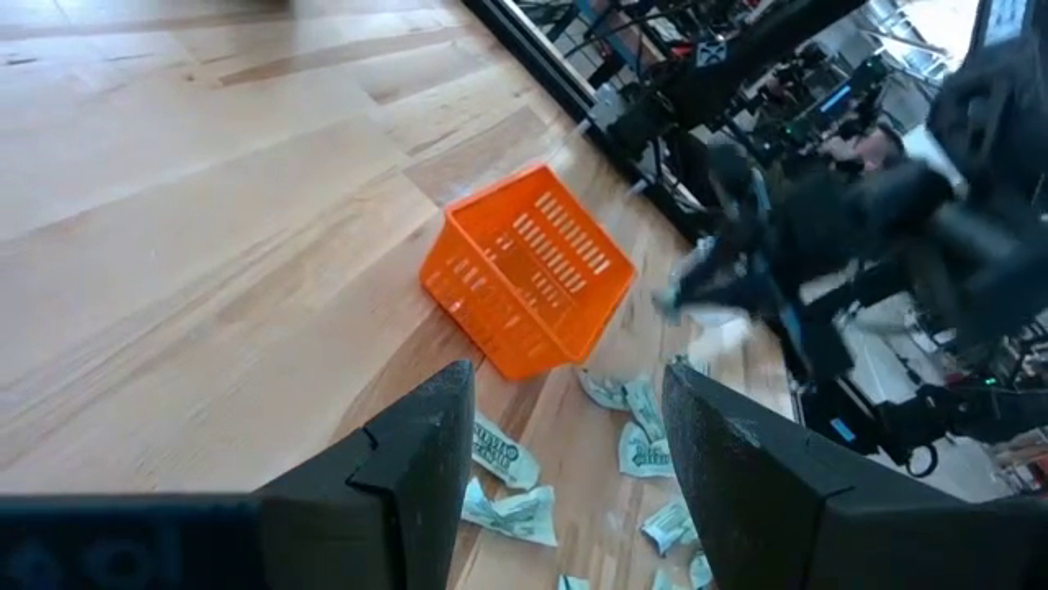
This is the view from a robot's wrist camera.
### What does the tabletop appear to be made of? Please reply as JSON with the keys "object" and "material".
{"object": "tabletop", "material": "wood"}

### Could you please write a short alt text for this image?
A wrist-camera view shows a dark gripper over a wooden table with an orange slotted basket, crumpled printed wrappers and another robot arm nearby.

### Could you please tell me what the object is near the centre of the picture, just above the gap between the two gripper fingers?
It is an orange plastic basket with slotted sides.

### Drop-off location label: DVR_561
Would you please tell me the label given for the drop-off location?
The drop-off location label is DVR_561.

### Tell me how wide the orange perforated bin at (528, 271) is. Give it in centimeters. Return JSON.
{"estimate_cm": 11.9}

